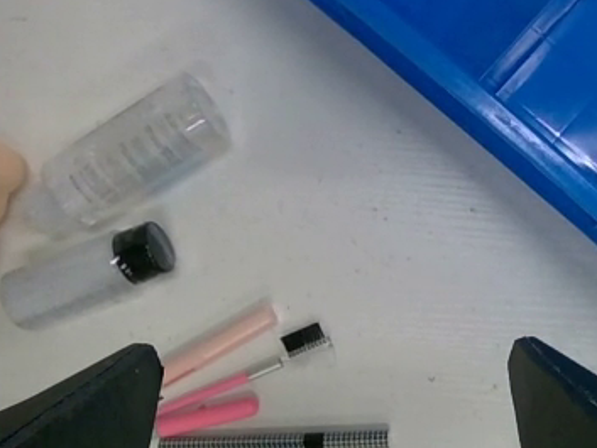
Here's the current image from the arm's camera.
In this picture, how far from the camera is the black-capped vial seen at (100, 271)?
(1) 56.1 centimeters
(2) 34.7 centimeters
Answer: 2
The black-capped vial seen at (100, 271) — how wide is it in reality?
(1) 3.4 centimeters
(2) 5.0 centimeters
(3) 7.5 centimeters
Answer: 1
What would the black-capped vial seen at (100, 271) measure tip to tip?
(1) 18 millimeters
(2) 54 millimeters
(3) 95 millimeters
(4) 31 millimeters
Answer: 3
